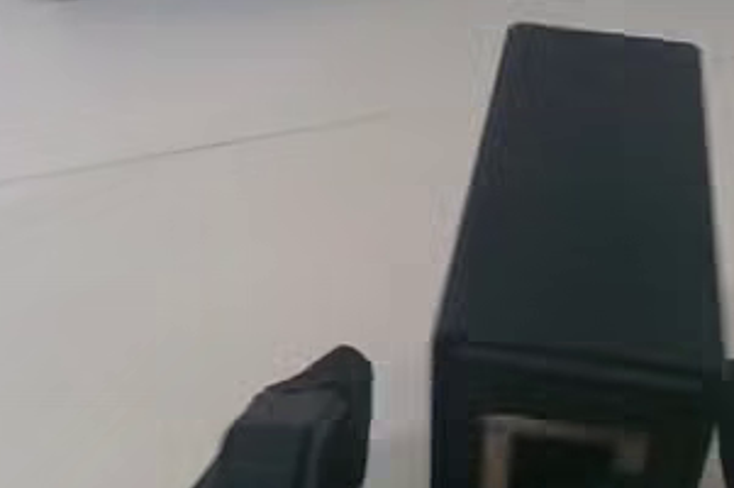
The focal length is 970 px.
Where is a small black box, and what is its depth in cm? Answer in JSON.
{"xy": [581, 281], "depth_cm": 8.0}
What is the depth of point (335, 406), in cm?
9.1
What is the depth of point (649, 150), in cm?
9.7
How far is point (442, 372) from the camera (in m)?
0.072
